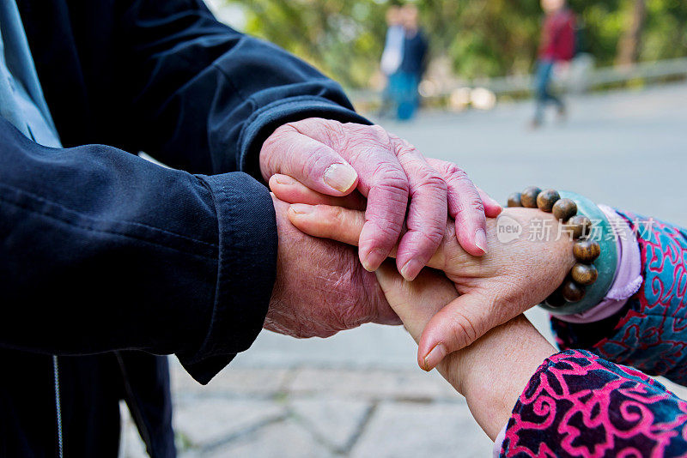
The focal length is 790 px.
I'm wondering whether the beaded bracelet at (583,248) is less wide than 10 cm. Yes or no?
Yes.
